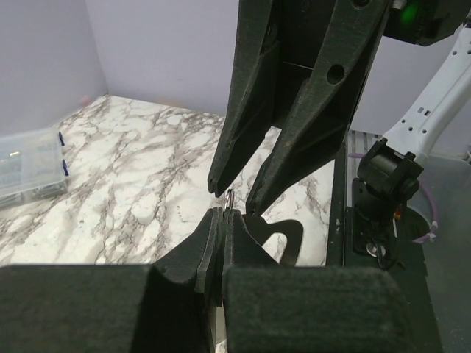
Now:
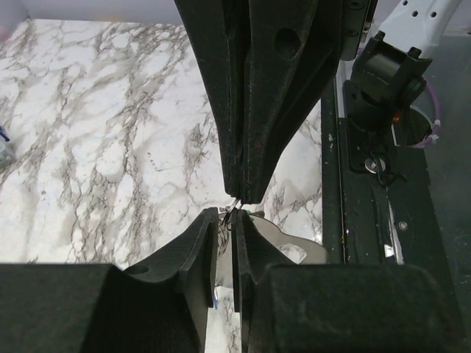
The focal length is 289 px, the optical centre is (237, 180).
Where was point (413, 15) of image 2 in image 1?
[409, 129]
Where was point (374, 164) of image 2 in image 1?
[375, 248]
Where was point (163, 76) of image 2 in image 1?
[202, 150]
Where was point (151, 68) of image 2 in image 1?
[194, 143]
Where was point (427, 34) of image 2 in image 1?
[419, 144]
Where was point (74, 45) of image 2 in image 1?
[137, 117]
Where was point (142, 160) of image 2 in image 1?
[171, 211]
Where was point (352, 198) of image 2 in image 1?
hidden
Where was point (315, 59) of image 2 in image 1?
moved
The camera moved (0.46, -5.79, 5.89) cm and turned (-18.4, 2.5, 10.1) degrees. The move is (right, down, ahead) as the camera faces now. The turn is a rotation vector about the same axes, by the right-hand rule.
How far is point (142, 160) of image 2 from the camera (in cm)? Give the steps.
Same point in image 1: (171, 211)
Lens distortion: small
Without the rotation = (171, 211) rotated by (18.4, -2.5, -10.1) degrees = (155, 130)
Disparity in y = 130 - 160 = -30 px
Pixels from centre = 130 - 180 = -50 px
Depth = (focal length · move down - pixels from centre · move ahead) / disparity = (289 · (-5.79) - (-50) · 5.89) / (-30) = (-1673.31 - (-294.5)) / (-30) = -1378.81 / (-30) = 46.0 cm
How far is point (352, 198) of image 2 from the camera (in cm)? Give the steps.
Same point in image 1: hidden, so can't triangulate
Estimated depth ≈ 41.2 cm
